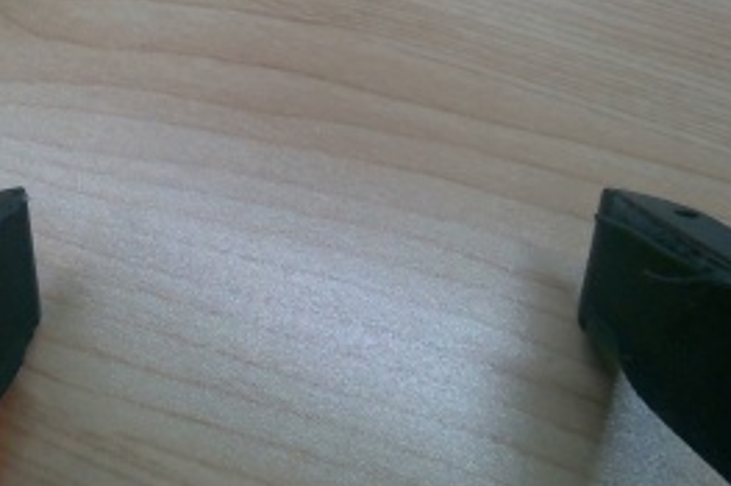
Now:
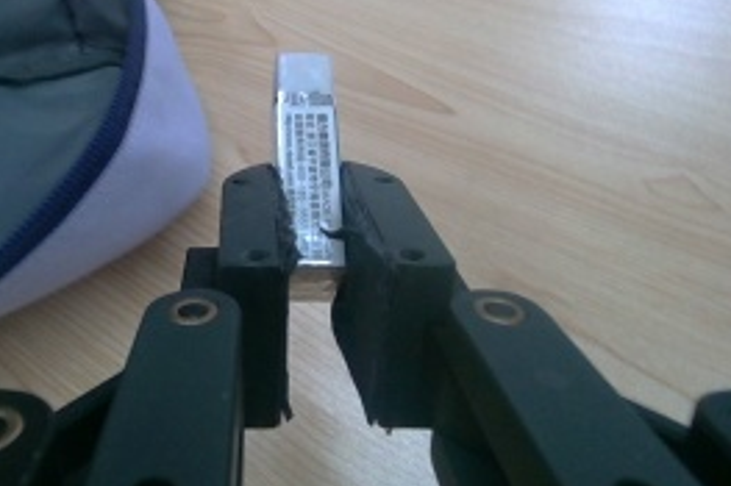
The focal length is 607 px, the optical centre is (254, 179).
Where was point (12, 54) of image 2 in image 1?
out of view
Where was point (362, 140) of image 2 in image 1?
out of view
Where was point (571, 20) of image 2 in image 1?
out of view
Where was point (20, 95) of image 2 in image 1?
out of view
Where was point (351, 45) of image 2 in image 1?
out of view
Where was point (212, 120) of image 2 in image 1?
out of view
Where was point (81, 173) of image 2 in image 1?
out of view
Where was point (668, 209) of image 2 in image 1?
out of view
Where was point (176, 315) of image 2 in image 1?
on the gripper
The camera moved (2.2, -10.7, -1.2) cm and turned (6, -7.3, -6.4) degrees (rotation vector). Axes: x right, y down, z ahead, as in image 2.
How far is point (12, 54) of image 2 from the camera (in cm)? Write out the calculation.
In image 1: out of view, so can't triangulate
Depth by eye ~ 23.1 cm
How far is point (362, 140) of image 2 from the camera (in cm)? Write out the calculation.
In image 1: out of view, so can't triangulate
Depth by eye ~ 20.7 cm
